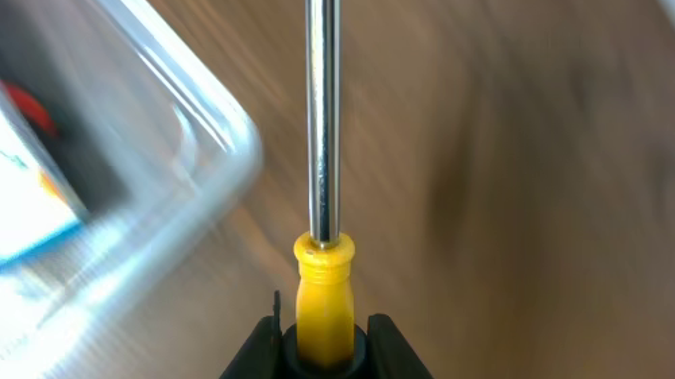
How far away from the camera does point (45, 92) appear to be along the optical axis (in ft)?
0.780

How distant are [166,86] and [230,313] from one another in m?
0.142

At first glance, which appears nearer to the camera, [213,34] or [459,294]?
[213,34]

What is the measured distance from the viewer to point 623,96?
324 mm

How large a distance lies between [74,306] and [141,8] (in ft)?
0.582

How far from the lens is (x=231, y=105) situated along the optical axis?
26.2cm

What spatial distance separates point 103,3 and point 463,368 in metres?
0.326

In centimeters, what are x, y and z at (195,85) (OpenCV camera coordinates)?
(-8.5, -6.2, 25.6)

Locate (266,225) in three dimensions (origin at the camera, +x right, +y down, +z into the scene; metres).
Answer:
(-0.044, 0.023, 0.271)

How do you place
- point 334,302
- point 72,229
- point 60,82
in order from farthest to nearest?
point 60,82
point 72,229
point 334,302

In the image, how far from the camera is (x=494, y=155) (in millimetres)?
303

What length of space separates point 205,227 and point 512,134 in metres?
0.213

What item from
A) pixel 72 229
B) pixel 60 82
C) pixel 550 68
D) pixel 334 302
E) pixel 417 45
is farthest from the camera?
pixel 550 68

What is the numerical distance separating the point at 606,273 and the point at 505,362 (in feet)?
0.333

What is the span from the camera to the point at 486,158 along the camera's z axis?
0.991ft

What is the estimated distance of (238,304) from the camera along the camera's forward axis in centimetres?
26.9

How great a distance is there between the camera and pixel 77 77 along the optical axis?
241 millimetres

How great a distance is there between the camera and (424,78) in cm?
28.9

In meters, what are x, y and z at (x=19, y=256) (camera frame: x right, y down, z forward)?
(-0.157, 0.033, 0.209)

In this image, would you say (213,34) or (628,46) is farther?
(628,46)

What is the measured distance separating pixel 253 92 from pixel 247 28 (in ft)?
0.124

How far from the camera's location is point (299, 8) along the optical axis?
0.879ft

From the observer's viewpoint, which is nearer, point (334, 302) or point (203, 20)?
point (334, 302)
